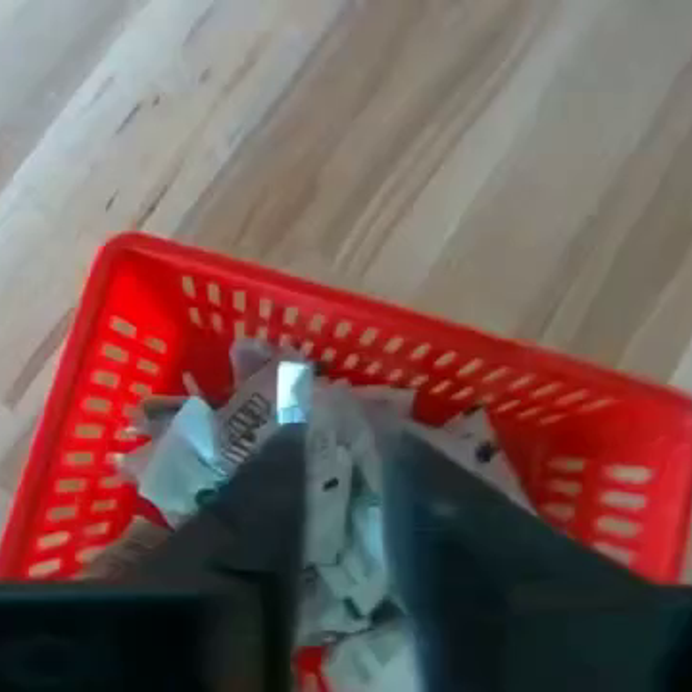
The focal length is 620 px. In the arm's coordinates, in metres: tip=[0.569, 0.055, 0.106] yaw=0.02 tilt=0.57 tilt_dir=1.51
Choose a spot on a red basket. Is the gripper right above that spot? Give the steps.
Red basket: pixel (598, 412)
Where the gripper would land: (324, 470)
Gap right in the image: about 0.077 m
Gap up in the image: about 0.015 m
Image right, in the arm's axes = (cos(yaw), sin(yaw)) = (cos(0.02), sin(0.02)) = (1.000, 0.020)
Image up, in the arm's axes = (-sin(yaw), cos(yaw)) = (-0.020, 1.000)
Move = gap right * image right + gap up * image up = 0.077 * (1.000, 0.020) + 0.015 * (-0.020, 1.000) = (0.077, 0.017) m
New position = tip + move = (0.569, 0.055) + (0.077, 0.017) = (0.646, 0.072) m
Distance to move = sqrt(0.077^2 + 0.017^2) = 0.079 m
Lined up (within 0.02 m)? 0.079 >= 0.02, so no
